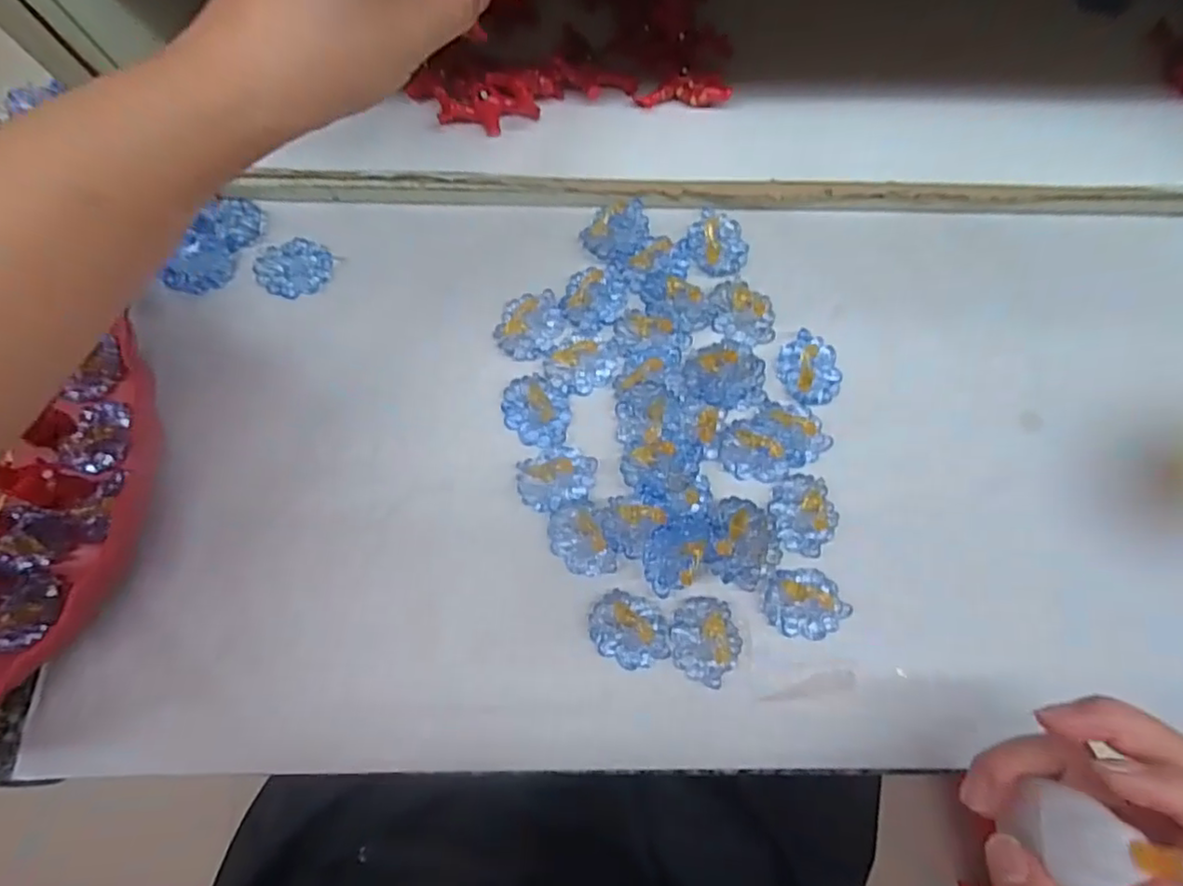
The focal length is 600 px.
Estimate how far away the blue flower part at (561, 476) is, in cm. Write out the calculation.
Opposite edges: (516, 479), (594, 479)
Actual size: about 3.7 cm
Size in the image = 594 - 516 = 78 px
Distance = focal length * actual size / size in the image = 600 * 3.7 / 78 = 28.5 cm
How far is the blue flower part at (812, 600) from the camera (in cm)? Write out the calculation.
Opposite edges: (762, 607), (851, 607)
Actual size: about 4.1 cm
Size in the image = 851 - 762 = 89 px
Distance = focal length * actual size / size in the image = 600 * 4.1 / 89 = 27.6 cm
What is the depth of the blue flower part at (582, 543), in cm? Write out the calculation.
Opposite edges: (582, 502), (582, 575)
Actual size: about 3.4 cm
Size in the image = 575 - 502 = 73 px
Distance = focal length * actual size / size in the image = 600 * 3.4 / 73 = 27.9 cm
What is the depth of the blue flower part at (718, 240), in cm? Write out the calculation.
Opposite edges: (693, 223), (741, 269)
Actual size: about 3.5 cm
Size in the image = sqrt((741 - 693)^2 + (269 - 223)^2) = 66 px
Distance = focal length * actual size / size in the image = 600 * 3.5 / 66 = 31.8 cm
